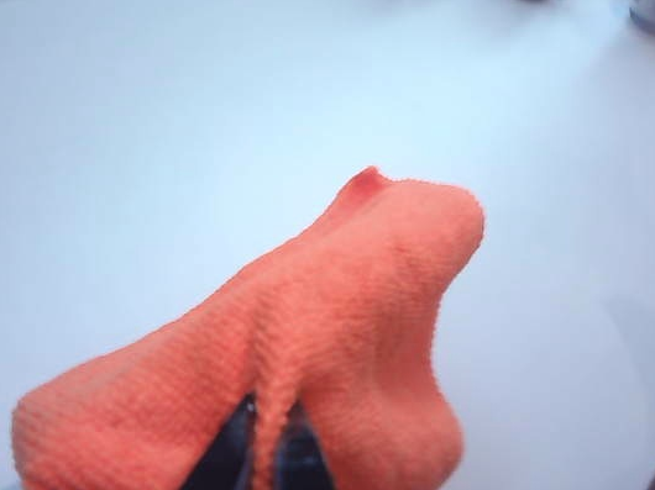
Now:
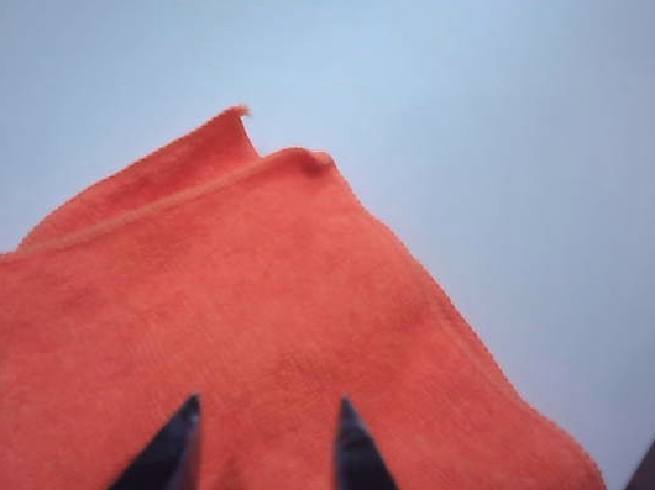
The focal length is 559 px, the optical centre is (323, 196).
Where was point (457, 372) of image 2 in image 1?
out of view
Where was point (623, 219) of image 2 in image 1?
[569, 396]
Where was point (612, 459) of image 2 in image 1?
out of view
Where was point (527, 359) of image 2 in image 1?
out of view
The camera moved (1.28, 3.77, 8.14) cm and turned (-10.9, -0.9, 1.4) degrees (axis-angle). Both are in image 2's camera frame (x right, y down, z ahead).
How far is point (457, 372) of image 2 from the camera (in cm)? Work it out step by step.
Match in image 1: out of view, so can't triangulate
Depth by eye ~ 19.1 cm
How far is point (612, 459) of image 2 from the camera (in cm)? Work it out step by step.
Match in image 1: out of view, so can't triangulate
Depth by eye ~ 20.2 cm
